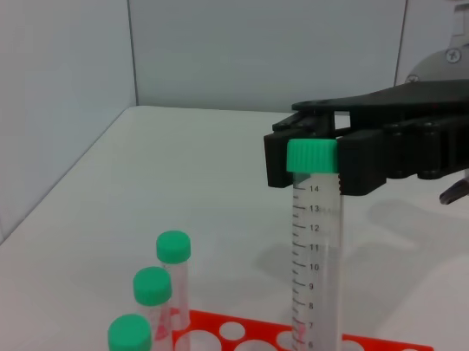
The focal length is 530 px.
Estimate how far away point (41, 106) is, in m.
0.553
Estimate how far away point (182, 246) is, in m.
0.312
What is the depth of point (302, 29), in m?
0.714
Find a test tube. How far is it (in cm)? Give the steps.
Position in the image: (128, 331)
Edge pixels: (107, 336), (151, 336)
Apparent size = 151 - 107 = 44 px
Physical size: about 2.0 cm
Depth = focal length * physical size / apparent size = 530 * 2.0 / 44 = 24.1 cm
